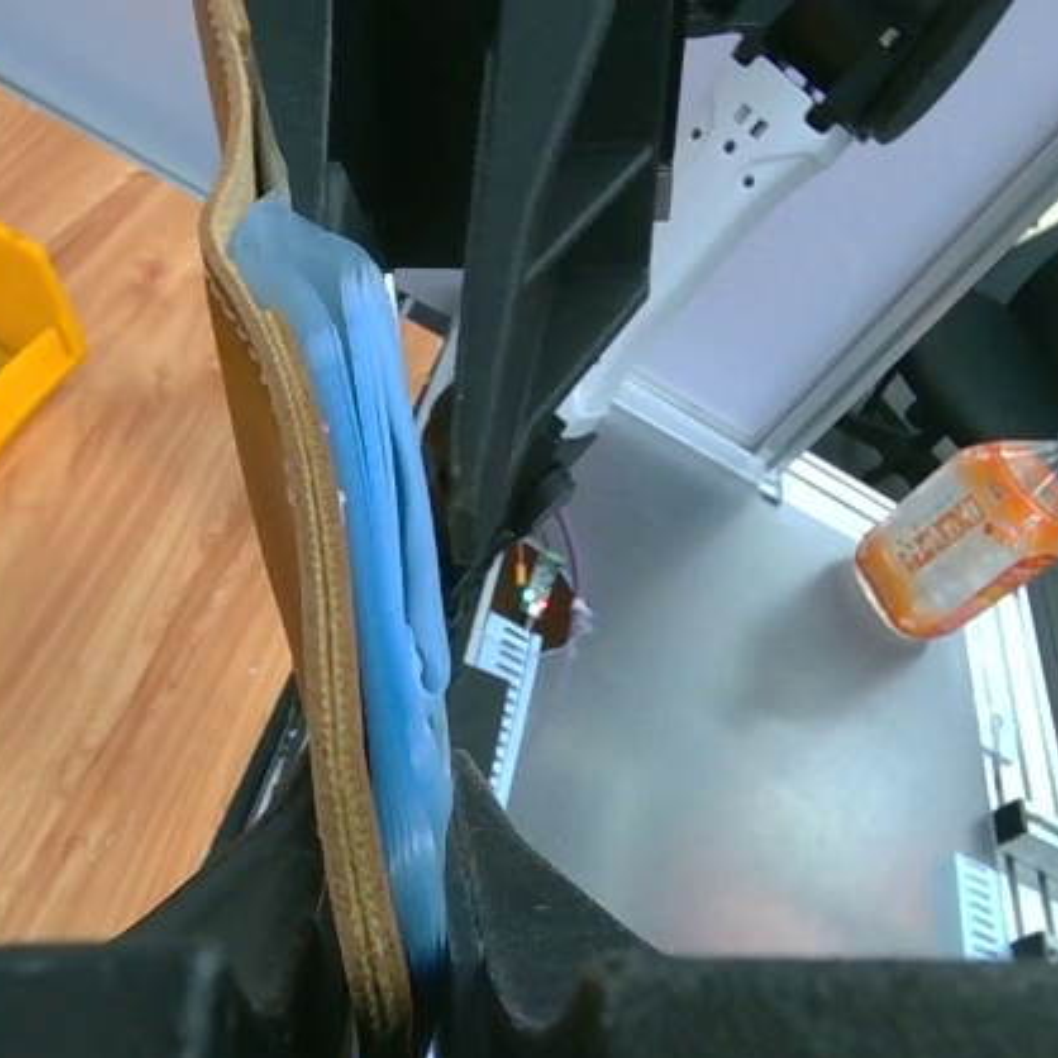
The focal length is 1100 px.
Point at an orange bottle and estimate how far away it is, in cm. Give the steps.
Location: (983, 525)
Edges: (949, 463), (1034, 576)
Apparent size = √((1034 − 949)² + (576 − 463)²) = 141 px
Physical size ≈ 10.3 cm
Distance from the camera = focal length × physical size / apparent size = 1100 × 10.3 / 141 = 80.4 cm
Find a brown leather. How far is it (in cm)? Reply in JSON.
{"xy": [274, 406], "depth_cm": 9.2}
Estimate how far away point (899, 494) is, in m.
2.506
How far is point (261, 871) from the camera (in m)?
0.094
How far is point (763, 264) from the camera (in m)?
0.830
